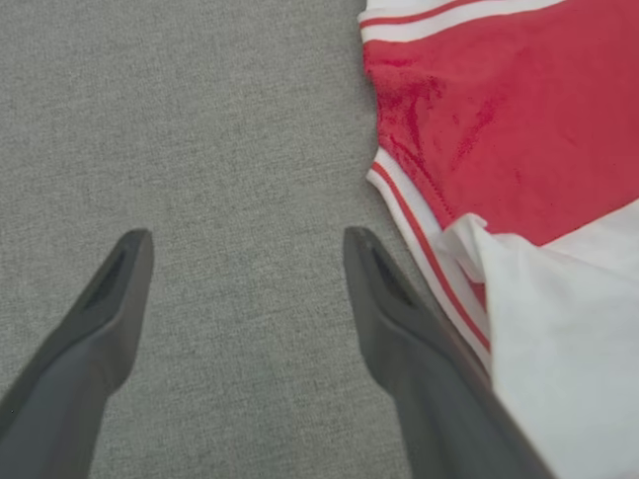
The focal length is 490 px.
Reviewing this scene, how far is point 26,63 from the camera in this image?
0.22 metres

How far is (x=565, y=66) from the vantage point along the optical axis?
0.24 meters

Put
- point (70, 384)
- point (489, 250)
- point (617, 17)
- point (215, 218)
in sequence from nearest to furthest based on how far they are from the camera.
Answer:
point (70, 384), point (489, 250), point (215, 218), point (617, 17)

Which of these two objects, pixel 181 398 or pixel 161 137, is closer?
pixel 181 398

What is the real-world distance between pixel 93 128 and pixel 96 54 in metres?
0.04

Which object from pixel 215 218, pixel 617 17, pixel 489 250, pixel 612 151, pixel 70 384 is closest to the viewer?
pixel 70 384

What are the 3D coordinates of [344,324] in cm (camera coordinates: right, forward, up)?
(0.9, 19.7, -3.3)

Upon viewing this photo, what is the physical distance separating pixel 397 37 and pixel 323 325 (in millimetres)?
135

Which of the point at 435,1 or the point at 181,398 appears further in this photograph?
the point at 435,1

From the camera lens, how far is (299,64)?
231mm

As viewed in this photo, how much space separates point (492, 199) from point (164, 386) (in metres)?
0.15

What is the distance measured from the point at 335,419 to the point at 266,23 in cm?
18.6

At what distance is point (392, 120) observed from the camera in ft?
0.71

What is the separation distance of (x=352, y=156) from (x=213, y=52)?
0.286ft

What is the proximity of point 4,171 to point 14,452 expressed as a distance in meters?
0.19

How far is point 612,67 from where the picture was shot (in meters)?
0.24

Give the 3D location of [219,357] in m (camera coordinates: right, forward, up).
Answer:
(-0.039, 0.189, -0.046)

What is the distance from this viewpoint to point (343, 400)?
190 mm

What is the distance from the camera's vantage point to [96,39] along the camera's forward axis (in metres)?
0.23

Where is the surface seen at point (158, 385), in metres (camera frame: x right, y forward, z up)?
(-0.062, 0.183, -0.057)

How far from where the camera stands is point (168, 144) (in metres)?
0.21

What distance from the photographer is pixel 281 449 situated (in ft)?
0.60

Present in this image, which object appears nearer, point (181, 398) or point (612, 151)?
point (181, 398)
